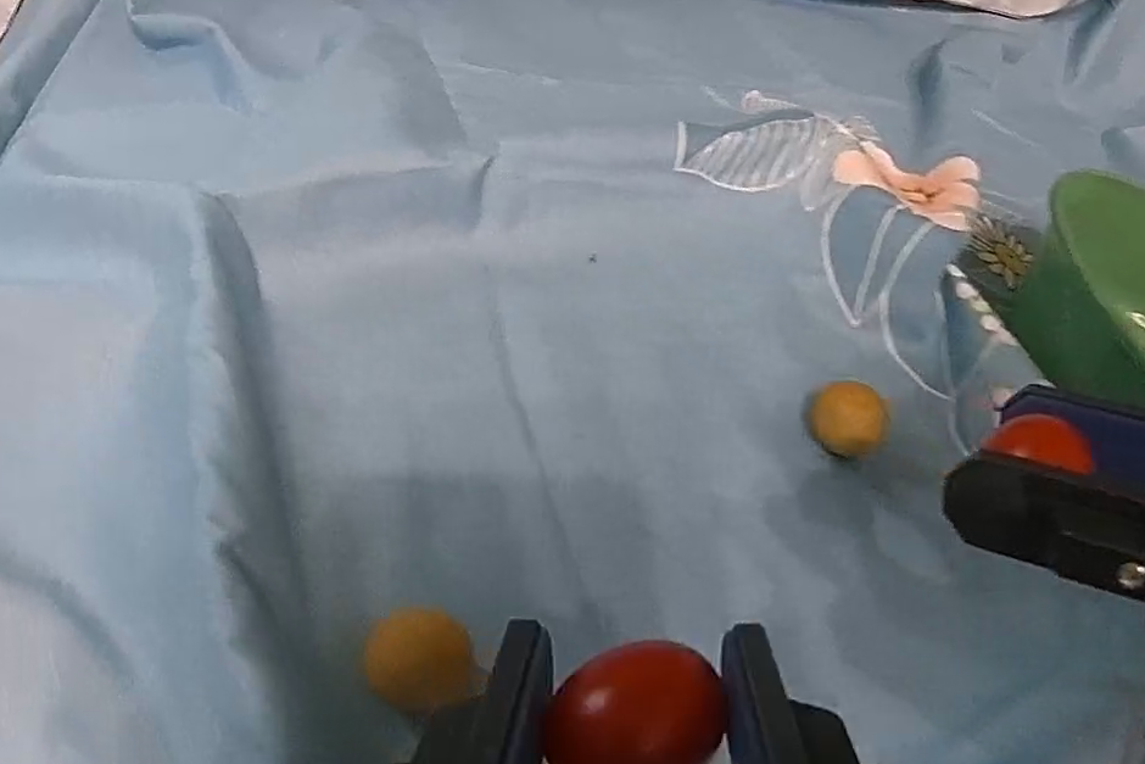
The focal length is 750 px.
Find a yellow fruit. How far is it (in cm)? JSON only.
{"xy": [849, 417], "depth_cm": 23.9}
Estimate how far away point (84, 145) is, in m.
0.246
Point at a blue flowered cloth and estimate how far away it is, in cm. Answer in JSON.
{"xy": [362, 230], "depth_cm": 24.3}
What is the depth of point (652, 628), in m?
0.199
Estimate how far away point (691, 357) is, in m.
0.262
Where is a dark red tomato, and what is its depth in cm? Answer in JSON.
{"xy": [632, 725], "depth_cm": 9.9}
